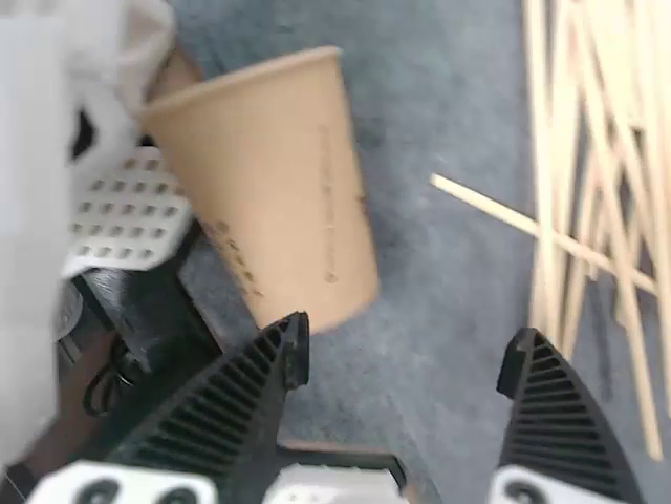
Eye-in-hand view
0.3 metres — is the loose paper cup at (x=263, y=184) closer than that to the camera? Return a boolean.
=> true
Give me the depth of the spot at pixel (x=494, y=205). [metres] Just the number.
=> 0.203
